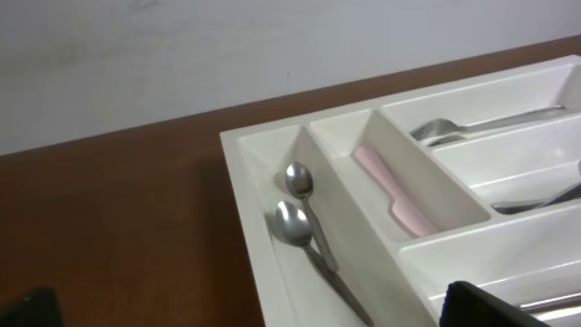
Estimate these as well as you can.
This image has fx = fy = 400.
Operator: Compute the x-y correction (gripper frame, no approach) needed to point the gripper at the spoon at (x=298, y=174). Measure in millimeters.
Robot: right by 44 mm, down by 116 mm
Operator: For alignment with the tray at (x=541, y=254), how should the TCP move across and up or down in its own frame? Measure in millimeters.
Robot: right by 208 mm, down by 114 mm
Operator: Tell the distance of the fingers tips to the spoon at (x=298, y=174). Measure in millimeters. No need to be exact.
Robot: 312 mm
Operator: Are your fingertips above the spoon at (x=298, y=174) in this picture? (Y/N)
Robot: N
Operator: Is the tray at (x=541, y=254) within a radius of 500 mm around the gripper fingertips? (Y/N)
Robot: Y
